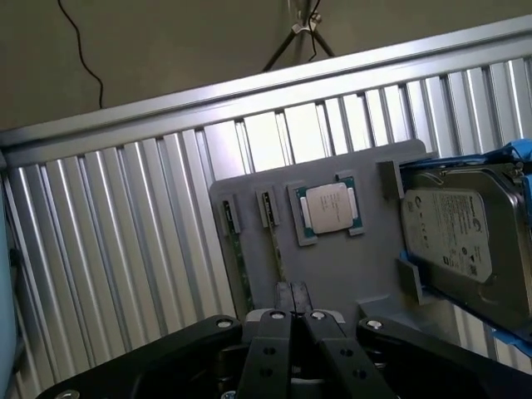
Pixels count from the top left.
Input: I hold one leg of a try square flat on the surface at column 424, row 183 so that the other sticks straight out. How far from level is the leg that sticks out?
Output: ~1°
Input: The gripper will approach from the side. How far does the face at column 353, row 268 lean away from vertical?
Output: ~90°
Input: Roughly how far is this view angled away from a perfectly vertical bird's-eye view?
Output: ~3°
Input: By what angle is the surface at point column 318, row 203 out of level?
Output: ~2°
